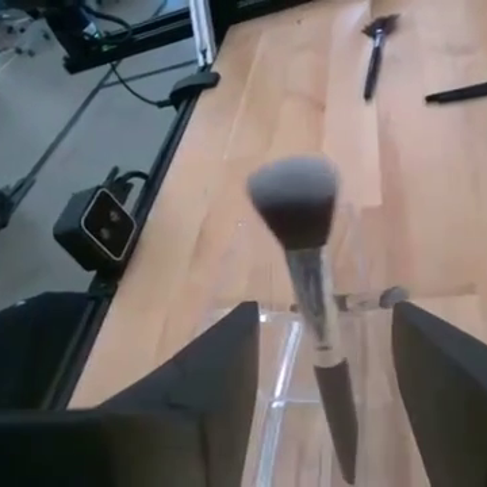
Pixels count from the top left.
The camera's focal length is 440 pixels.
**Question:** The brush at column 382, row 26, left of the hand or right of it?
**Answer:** right

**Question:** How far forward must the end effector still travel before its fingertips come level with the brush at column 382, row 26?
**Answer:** around 0.426 m

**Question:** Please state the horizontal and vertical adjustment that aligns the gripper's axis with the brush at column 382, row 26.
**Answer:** right by 0.090 m and up by 0.112 m

